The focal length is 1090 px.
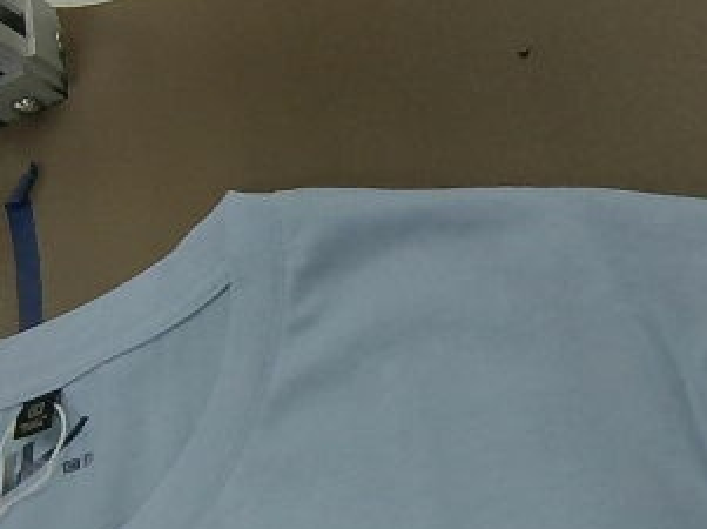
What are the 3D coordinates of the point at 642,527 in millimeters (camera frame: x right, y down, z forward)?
(71, 65, 264)

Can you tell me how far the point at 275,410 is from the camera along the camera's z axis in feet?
1.051

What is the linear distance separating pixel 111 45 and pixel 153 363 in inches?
4.58

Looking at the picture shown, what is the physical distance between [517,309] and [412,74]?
8.4 centimetres

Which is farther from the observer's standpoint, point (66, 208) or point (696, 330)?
point (66, 208)

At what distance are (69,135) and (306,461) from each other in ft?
0.494

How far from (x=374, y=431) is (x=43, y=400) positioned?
0.385 feet

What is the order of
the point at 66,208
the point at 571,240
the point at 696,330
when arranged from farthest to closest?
the point at 66,208, the point at 571,240, the point at 696,330

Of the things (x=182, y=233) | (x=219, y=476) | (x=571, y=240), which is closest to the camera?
(x=571, y=240)

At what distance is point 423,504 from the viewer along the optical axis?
0.292m

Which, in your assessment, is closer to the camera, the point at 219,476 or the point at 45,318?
the point at 219,476

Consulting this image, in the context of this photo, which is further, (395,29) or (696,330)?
(395,29)

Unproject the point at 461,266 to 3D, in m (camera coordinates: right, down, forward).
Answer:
(0.031, 0.001, 0.306)

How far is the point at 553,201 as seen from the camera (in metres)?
0.298

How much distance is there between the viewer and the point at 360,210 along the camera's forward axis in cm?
32.4

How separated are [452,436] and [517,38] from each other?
0.389 ft

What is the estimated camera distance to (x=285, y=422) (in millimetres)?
318

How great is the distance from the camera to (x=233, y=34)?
0.367 meters

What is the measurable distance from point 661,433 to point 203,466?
136mm

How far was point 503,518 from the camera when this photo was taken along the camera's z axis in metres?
0.281

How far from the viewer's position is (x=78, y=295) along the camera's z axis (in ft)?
1.200

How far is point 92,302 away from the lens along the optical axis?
362 mm

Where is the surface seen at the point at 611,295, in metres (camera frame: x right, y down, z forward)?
(0.068, 0.008, 0.283)
